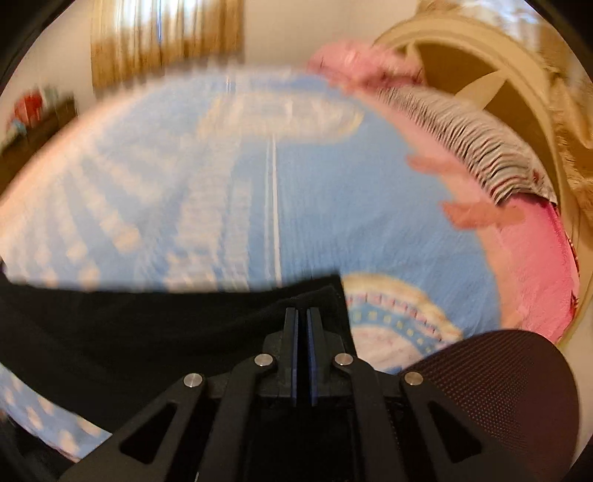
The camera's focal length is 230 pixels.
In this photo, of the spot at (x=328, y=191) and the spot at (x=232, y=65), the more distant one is the spot at (x=232, y=65).
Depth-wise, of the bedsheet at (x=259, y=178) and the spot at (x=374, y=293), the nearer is the spot at (x=374, y=293).
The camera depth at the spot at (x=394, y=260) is 0.196 m.
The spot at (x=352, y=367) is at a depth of 0.071 m.
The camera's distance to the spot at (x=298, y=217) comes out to 0.216 m.
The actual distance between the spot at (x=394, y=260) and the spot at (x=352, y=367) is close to 0.147 m.
